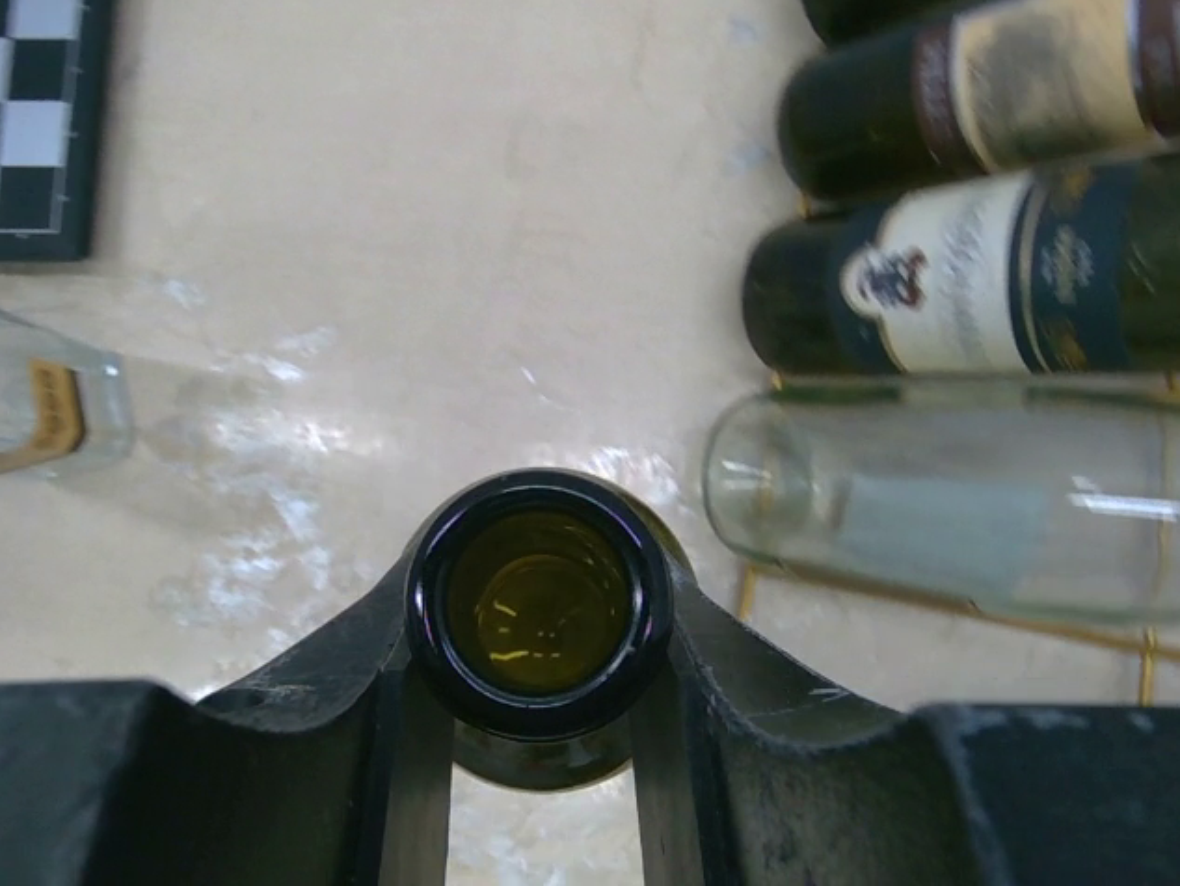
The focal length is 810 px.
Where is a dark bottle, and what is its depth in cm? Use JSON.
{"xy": [1130, 263], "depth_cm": 24.5}
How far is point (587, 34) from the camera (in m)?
0.431
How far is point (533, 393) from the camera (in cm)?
41.2
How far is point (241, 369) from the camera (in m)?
0.424
